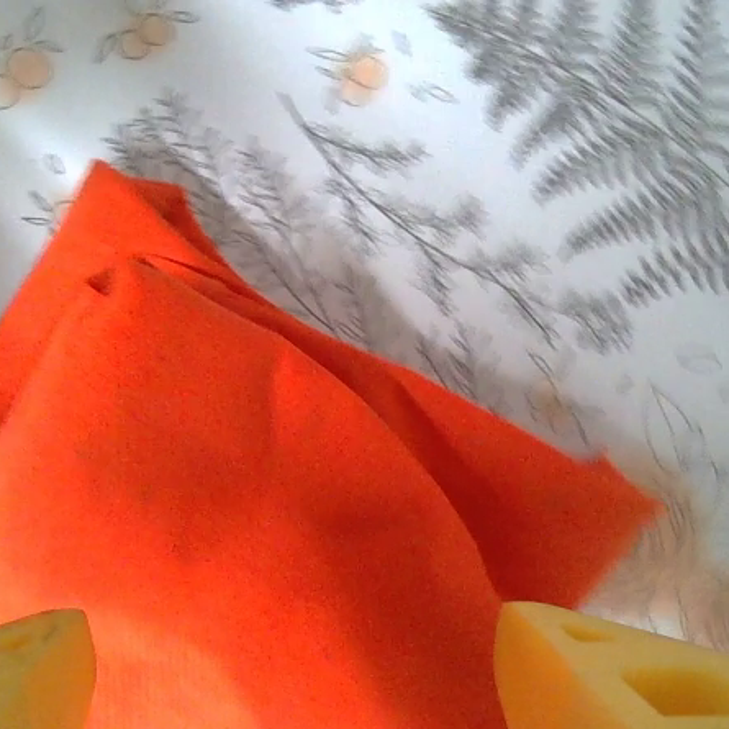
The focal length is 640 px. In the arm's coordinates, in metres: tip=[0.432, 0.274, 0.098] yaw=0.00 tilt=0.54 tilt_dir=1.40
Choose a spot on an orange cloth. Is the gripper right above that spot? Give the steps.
Orange cloth: at (248, 642)
Where the gripper would land: (262, 552)
Offset right in the image ~ -0.005 m
Offset up in the image ~ -0.013 m
Image right, in the arm's axes = (cos(yaw), sin(yaw)) = (cos(0.00), sin(0.00)) = (1.000, 0.000)
Image up, in the arm's axes = (-sin(yaw), cos(yaw)) = (0.000, 1.000)
Move = offset right * image right + offset up * image up = -0.005 * (1.000, 0.000) + (-0.013) * (0.000, 1.000) = (-0.005, -0.013) m
New position = tip + move = (0.432, 0.274) + (-0.005, -0.013) = (0.427, 0.261) m
Distance to move = sqrt((-0.005)**2 + (-0.013)**2) = 0.014 m
Lined up (within 0.02 m)? 0.014 < 0.02, so yes
